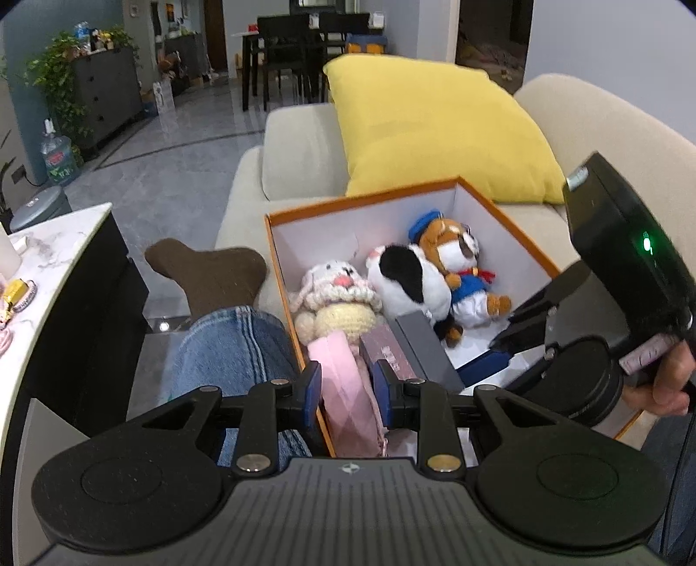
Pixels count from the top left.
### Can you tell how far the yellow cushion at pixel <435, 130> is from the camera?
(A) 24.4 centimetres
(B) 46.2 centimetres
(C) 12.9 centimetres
(B) 46.2 centimetres

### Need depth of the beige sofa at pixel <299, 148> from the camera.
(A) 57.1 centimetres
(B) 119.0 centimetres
(A) 57.1 centimetres

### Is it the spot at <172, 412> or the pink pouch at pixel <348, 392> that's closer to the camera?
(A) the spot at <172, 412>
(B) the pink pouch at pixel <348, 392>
(A) the spot at <172, 412>

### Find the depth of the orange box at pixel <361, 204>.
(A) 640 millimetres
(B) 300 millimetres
(B) 300 millimetres

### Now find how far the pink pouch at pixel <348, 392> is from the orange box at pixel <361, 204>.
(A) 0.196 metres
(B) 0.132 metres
(A) 0.196 metres

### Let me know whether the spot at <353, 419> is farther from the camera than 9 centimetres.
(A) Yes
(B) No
(A) Yes

